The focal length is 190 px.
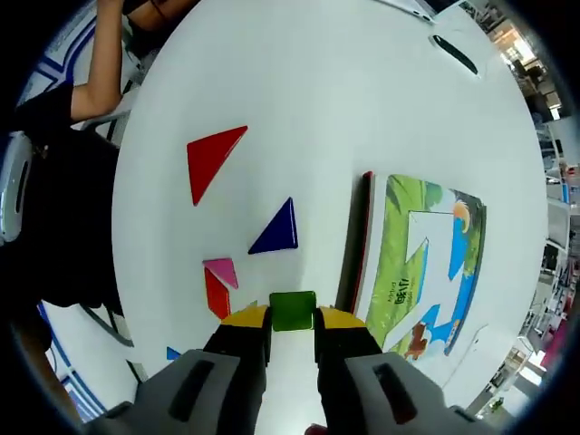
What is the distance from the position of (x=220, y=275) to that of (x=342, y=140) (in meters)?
0.161

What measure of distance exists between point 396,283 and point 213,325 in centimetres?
17.8

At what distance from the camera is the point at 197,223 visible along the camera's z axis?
0.156 meters

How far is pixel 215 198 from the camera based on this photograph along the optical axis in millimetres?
155

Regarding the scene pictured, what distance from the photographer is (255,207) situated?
156 millimetres

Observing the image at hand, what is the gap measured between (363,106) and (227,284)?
8.33 inches

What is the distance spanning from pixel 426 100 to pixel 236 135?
222 mm

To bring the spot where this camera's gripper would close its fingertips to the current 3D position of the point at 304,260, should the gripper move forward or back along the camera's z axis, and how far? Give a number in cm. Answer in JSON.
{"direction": "forward", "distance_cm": 3.2}

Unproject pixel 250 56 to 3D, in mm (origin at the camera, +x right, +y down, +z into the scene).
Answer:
(-45, -176, 149)

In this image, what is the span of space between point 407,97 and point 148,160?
290 mm

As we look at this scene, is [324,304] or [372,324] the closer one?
[372,324]

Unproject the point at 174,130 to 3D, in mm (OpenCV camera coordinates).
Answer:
(-118, -88, 151)

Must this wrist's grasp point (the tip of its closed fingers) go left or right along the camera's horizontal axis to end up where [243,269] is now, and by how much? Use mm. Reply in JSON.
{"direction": "left", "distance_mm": 54}

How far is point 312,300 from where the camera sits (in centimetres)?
12.3

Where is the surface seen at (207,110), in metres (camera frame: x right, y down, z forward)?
(-0.083, -0.105, 0.151)

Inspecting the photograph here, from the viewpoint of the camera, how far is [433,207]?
140mm

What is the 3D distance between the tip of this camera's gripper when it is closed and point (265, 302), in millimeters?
53

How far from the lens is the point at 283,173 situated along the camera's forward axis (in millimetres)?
156

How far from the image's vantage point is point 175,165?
0.153m

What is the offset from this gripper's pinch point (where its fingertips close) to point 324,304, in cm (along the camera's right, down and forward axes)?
(1.9, 2.3, 3.4)

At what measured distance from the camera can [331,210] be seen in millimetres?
158

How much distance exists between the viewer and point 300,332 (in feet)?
0.534

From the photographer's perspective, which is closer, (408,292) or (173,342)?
(408,292)

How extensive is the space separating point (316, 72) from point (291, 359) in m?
0.300
